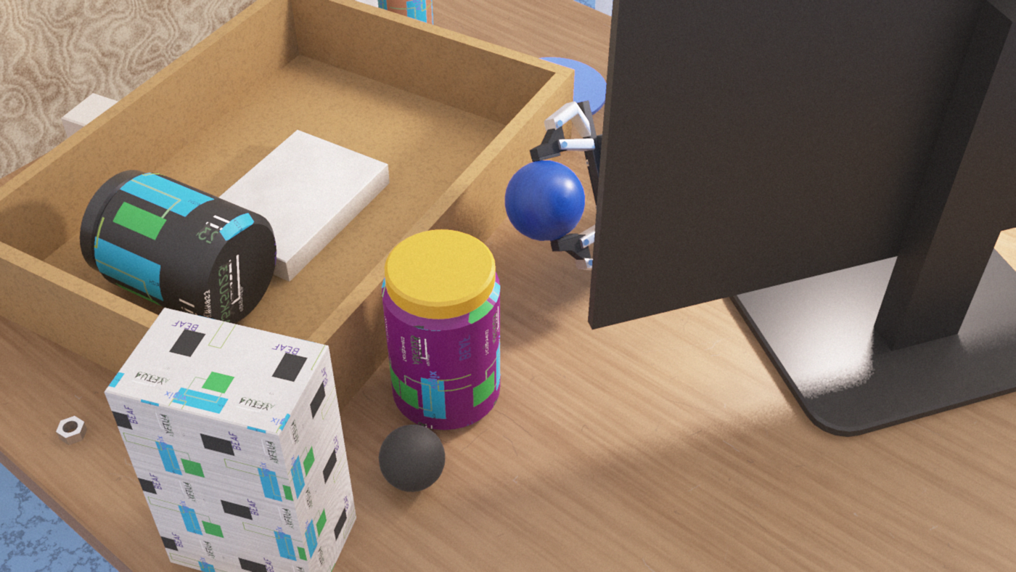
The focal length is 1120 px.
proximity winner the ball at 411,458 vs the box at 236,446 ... The box.
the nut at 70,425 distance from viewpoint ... 762 mm.
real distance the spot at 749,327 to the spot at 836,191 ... 156 mm.
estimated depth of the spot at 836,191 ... 706 mm.
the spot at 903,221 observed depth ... 749 mm.
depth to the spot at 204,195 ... 806 mm.
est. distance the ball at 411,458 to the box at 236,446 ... 151 mm.
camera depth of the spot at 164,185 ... 808 mm.
